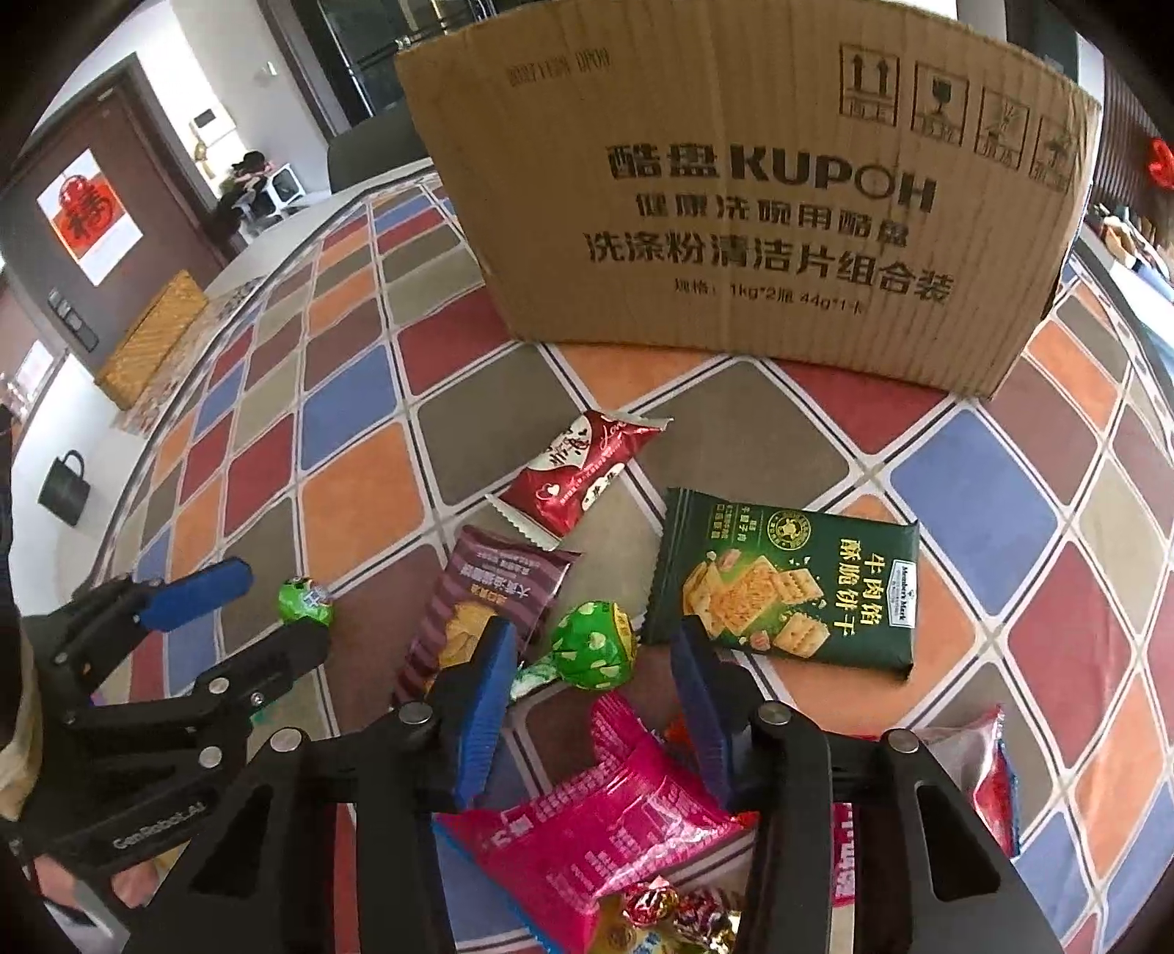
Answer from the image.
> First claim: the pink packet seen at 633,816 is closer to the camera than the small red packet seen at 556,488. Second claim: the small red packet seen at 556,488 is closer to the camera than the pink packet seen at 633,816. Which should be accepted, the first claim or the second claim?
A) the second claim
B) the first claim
B
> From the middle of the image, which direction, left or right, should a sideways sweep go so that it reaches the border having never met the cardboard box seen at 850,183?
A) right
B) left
B
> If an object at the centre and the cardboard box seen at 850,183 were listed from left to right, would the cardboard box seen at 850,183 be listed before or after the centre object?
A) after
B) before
A
